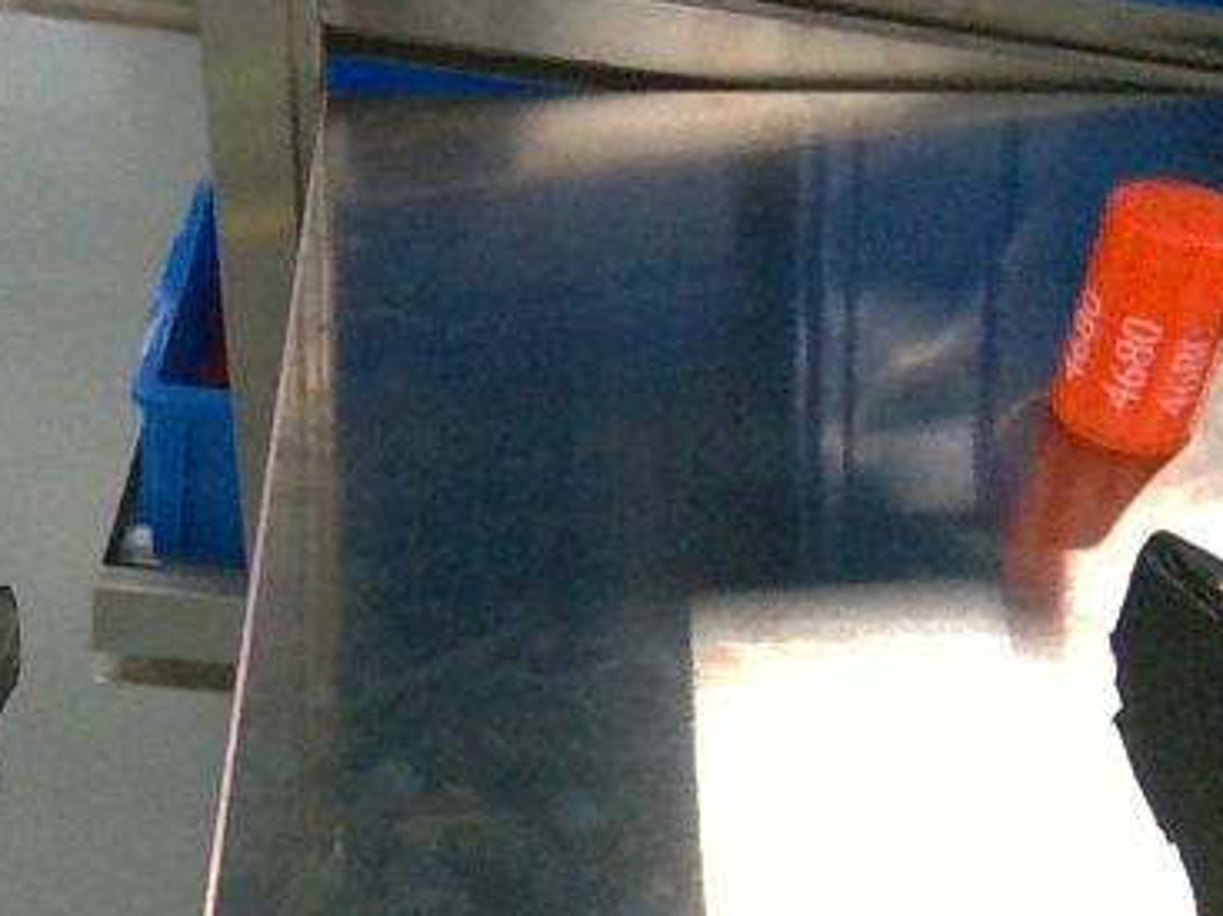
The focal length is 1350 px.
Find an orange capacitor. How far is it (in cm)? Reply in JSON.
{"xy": [1178, 251], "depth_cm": 41.9}
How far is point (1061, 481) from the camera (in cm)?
44.9
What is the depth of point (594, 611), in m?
0.396
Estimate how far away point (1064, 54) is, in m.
0.776
